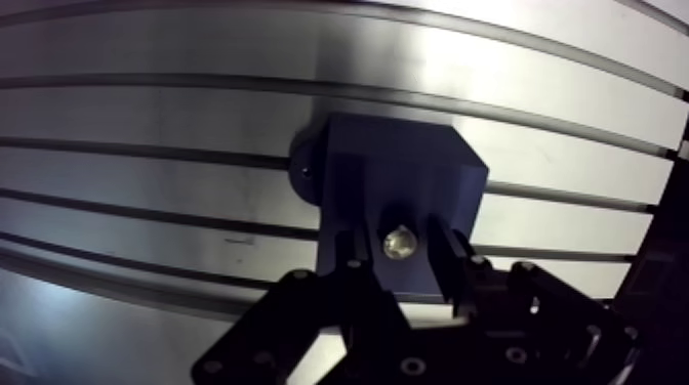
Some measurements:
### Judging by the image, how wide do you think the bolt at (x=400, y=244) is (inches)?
0.6 in

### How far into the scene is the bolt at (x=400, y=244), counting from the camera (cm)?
17.6 cm

